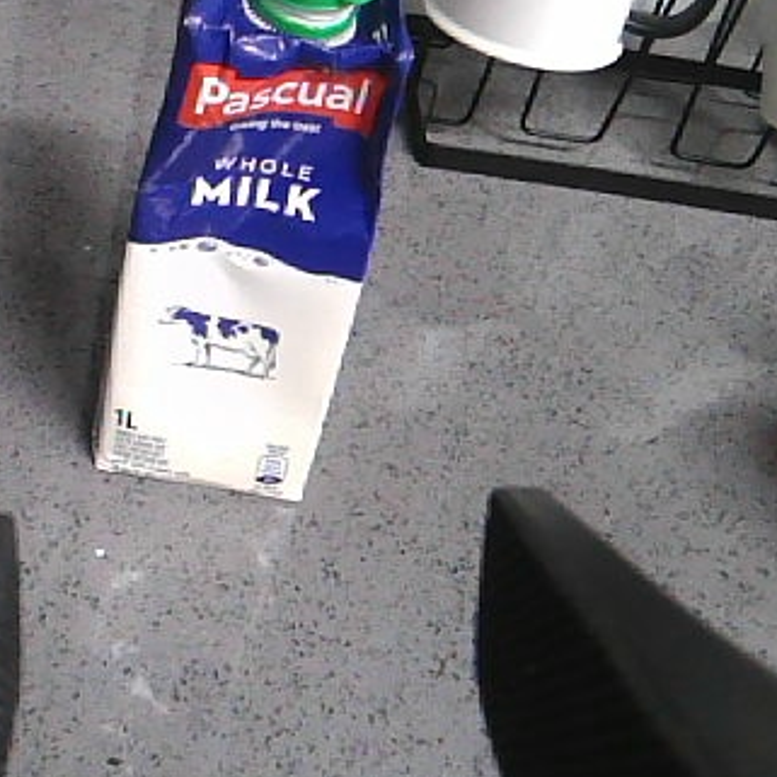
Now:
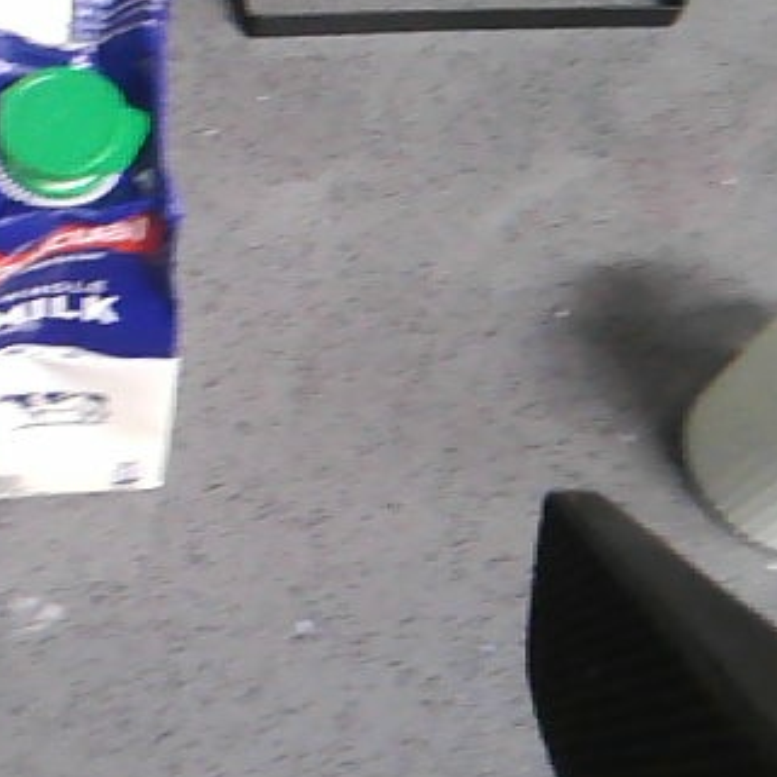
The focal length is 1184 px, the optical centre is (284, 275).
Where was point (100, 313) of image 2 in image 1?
[298, 209]
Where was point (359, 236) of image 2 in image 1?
[519, 334]
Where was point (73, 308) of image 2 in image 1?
[274, 198]
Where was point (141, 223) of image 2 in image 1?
[364, 86]
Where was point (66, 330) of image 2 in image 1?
[261, 228]
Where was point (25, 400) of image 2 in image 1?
[200, 323]
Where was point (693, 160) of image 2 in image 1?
out of view
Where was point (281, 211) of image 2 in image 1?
[443, 301]
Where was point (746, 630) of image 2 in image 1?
on the gripper
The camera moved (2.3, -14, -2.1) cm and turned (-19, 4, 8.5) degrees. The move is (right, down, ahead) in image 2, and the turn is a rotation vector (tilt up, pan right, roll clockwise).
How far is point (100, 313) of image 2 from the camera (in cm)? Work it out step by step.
Match in image 1: (298, 209)
Lens distortion: small
With the camera's turn undone = (298, 209) rotated by (19, -4, -8.5) degrees = (171, -202)
Shift in y = -202 - 313 = -515 px
Pixels from centre = -202 - 275 = -477 px
Depth = (focal length * move down - pixels from centre * move ahead) / shift = (1184 * (-14) - (-477) * (-2.1)) / (-515) = (-16576 - 1001.7) / (-515) = -17577.7 / (-515) = 34.1 cm
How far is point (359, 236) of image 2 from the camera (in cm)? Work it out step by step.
Match in image 1: (519, 334)
Lens distortion: small
With the camera's turn undone = (519, 334) rotated by (19, -4, -8.5) degrees = (418, -96)
Shift in y = -96 - 236 = -332 px
Pixels from centre = -96 - 275 = -371 px
Depth = (focal length * move down - pixels from centre * move ahead) / shift = (1184 * (-14) - (-371) * (-2.1)) / (-332) = (-16576 - 779.1) / (-332) = -17355.1 / (-332) = 52.3 cm
